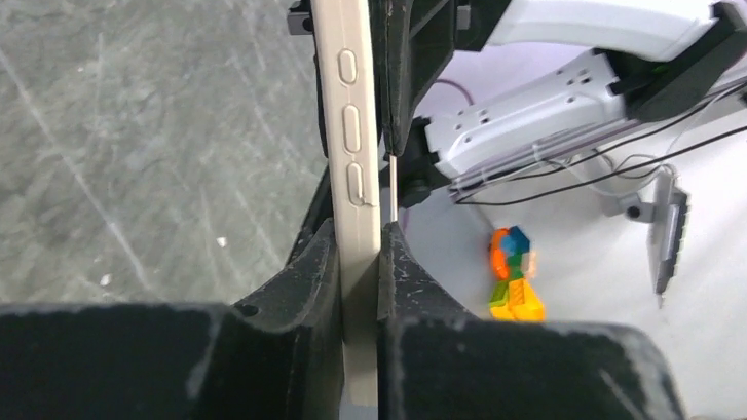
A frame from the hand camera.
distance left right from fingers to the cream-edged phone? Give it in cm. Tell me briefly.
About 0.2cm left.
